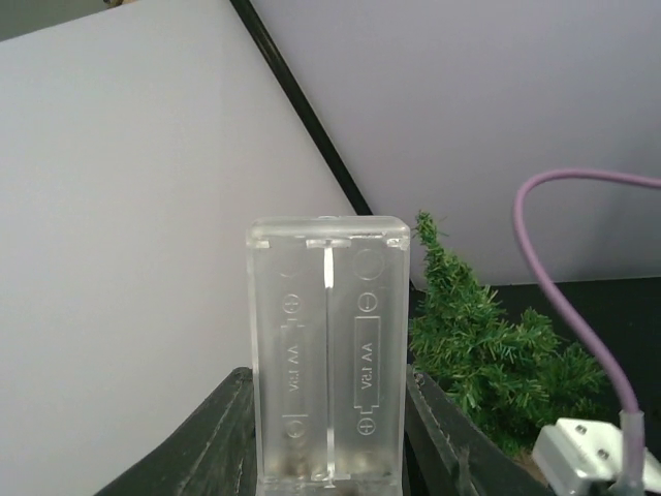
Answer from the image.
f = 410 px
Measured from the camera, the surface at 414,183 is 40.2 inches away.
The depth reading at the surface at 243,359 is 33.5 inches.
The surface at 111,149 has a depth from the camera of 27.7 inches.
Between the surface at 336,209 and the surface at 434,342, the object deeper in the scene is the surface at 336,209.
